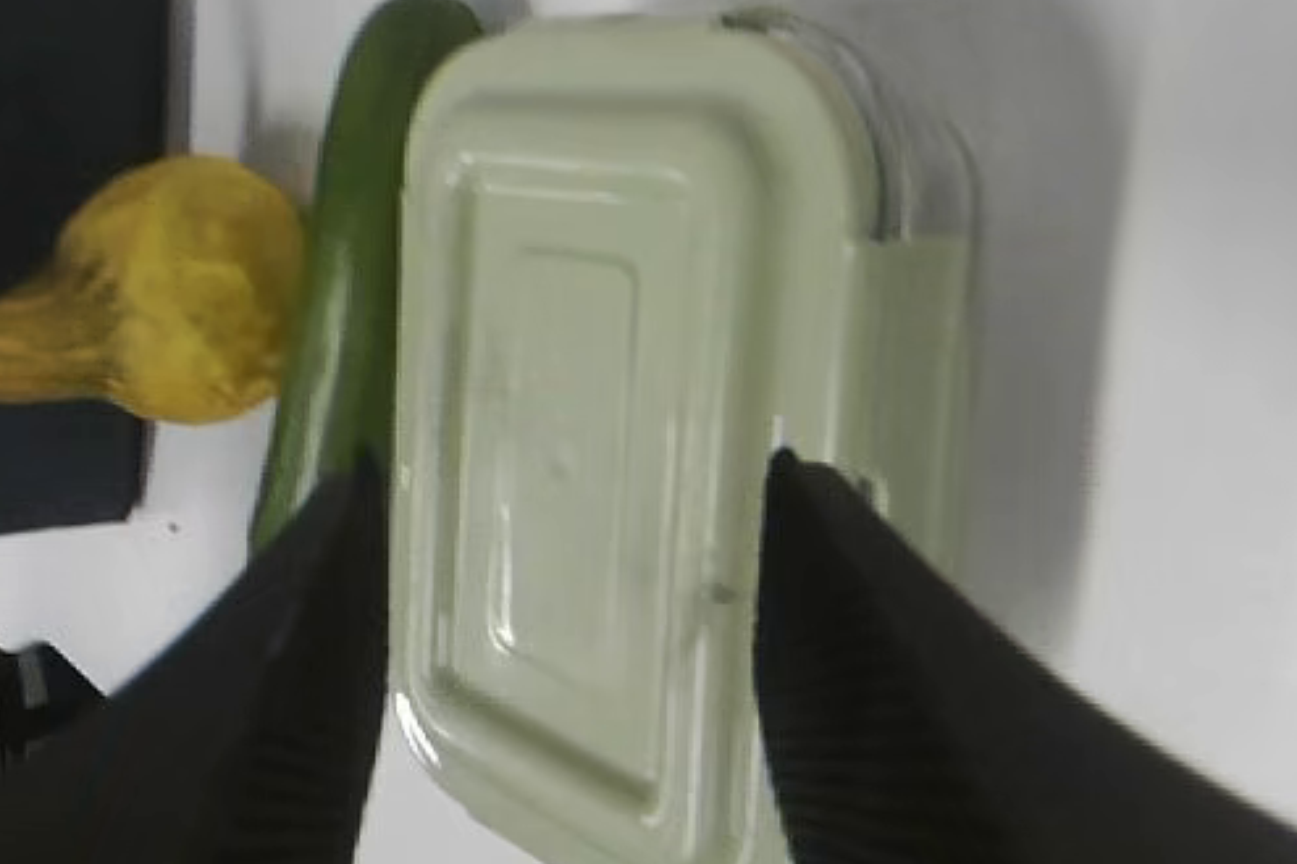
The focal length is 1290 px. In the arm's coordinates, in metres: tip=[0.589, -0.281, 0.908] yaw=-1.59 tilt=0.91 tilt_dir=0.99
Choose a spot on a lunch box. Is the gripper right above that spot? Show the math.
Lunch box: at (655, 492)
Going straight down, the gripper lands at: (1109, 445)
Offset right in the picture ~ -0.040 m
Offset up in the picture ~ -0.005 m
Picture right, in the arm's axes = (cos(yaw), sin(yaw)) = (cos(-1.59), sin(-1.59)) = (-0.019, -1.000)
Picture up, in the arm's axes = (-sin(yaw), cos(yaw)) = (1.000, -0.019)
Move = offset right * picture right + offset up * picture up = -0.040 * (-0.019, -1.000) + (-0.005) * (1.000, -0.019) = (-0.004, 0.040) m
New position = tip + move = (0.589, -0.281) + (-0.004, 0.040) = (0.585, -0.241) m
Distance to move = sqrt((-0.004)**2 + 0.040**2) = 0.040 m
Lined up (within 0.02 m)? 0.040 >= 0.02, so no
